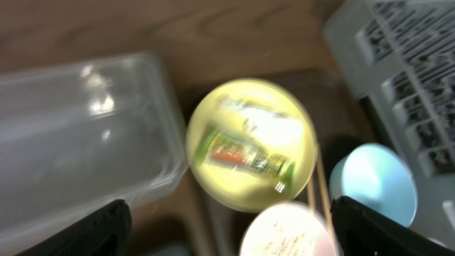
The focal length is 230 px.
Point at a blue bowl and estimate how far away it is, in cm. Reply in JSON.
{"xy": [372, 175], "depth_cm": 36.3}
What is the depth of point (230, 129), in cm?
33.8
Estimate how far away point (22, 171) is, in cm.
26.3
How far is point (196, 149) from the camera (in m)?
0.303
